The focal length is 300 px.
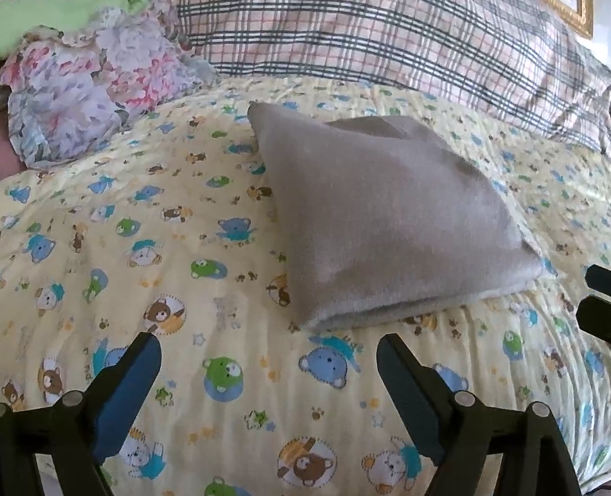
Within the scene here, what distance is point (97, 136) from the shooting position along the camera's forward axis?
371 millimetres

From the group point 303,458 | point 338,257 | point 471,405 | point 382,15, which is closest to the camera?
point 471,405

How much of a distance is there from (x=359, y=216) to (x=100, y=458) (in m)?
0.194

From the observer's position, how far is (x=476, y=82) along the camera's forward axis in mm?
538

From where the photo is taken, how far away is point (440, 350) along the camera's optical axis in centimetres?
18.2

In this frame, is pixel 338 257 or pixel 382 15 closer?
pixel 338 257

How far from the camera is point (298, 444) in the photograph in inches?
5.34

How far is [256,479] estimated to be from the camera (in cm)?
12.3

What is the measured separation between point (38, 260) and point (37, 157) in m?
0.259

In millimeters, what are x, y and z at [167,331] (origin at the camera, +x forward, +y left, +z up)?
(170, 86, -53)

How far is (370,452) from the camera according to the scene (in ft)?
0.441

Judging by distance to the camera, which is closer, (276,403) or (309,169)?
(276,403)

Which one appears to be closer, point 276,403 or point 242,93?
point 276,403

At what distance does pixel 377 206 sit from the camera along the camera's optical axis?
0.212 m

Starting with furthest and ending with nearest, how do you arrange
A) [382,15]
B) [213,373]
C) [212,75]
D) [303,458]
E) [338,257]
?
[212,75] → [382,15] → [338,257] → [213,373] → [303,458]

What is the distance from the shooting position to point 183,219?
26.0 centimetres

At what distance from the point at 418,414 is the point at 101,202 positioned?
333mm

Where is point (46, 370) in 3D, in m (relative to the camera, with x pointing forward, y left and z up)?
(0.131, 0.168, -0.082)

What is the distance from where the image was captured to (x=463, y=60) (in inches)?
20.03

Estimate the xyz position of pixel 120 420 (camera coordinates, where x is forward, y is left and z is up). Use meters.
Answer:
(0.063, 0.051, -0.049)

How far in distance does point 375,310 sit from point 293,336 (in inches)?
2.14

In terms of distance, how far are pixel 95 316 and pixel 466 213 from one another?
0.296 meters

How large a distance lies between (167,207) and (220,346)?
6.48 inches
